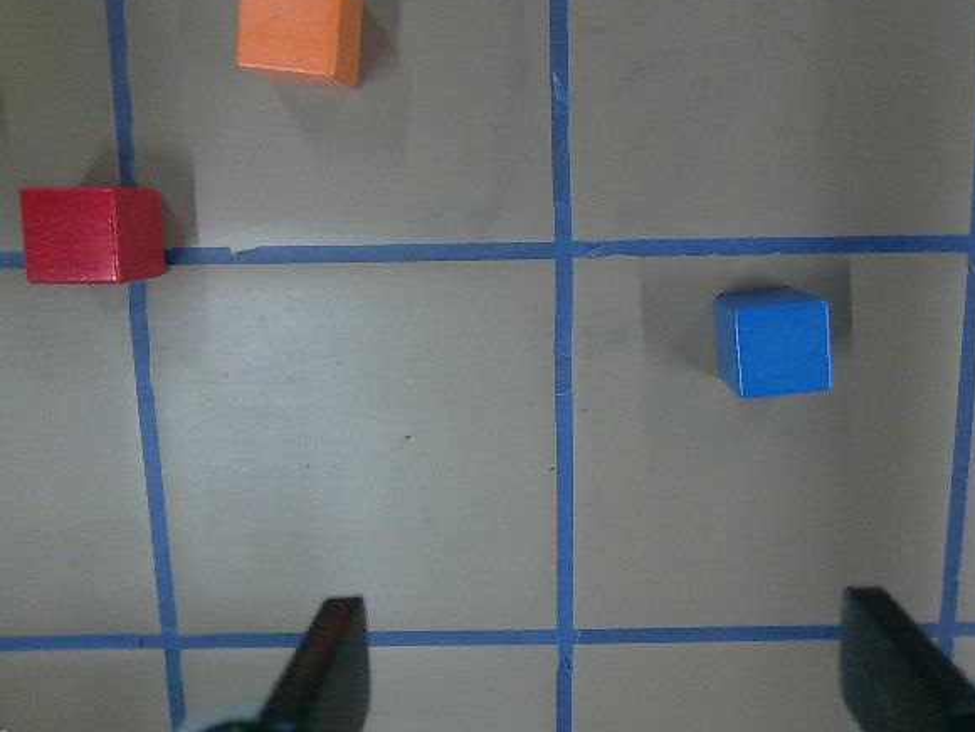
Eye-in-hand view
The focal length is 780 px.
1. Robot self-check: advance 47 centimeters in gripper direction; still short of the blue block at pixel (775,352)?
no
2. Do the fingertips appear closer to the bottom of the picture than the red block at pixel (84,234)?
yes
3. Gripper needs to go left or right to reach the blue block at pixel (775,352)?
right
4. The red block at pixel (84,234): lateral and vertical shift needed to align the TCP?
24.3 centimeters left, 7.8 centimeters up
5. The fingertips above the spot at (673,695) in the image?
yes
